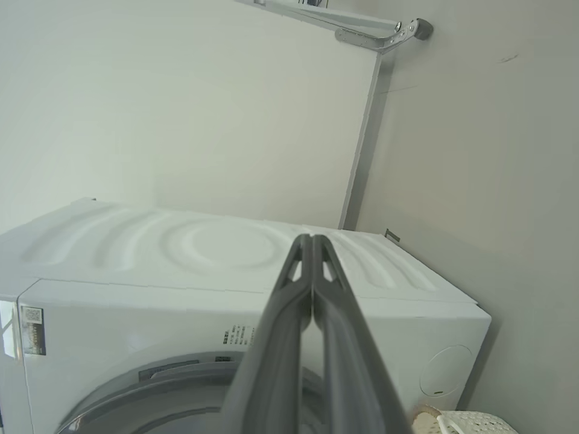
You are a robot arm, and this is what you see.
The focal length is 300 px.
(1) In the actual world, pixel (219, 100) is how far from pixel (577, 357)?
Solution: ~35.4 inches
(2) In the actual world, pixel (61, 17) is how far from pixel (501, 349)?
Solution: ~46.7 inches
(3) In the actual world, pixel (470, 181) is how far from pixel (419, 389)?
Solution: ~15.1 inches
